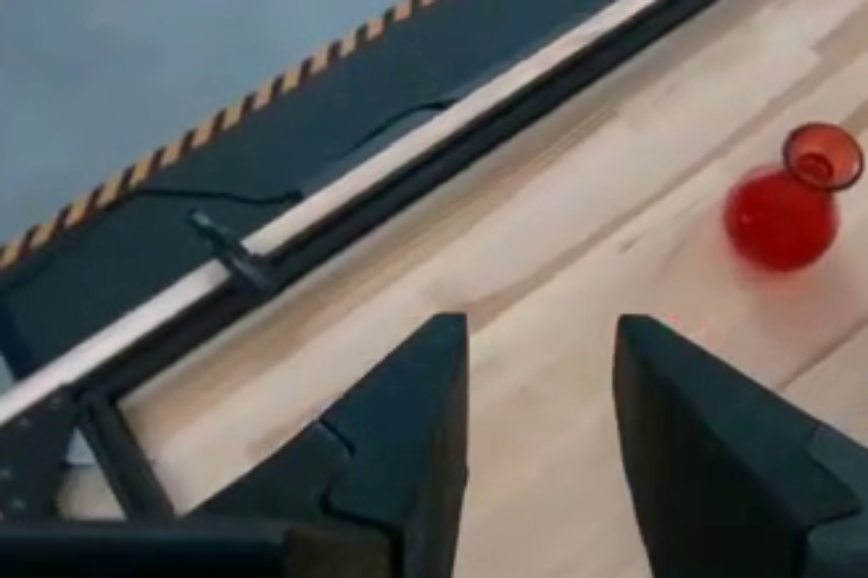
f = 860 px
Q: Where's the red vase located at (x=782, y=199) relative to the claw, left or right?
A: Right, judging by the image.
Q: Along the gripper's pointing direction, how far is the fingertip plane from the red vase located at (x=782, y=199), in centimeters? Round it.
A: Estimated 37 centimeters.
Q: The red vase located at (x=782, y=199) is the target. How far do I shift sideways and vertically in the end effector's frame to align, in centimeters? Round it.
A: Move the gripper 16 centimeters to the right and 11 centimeters down.
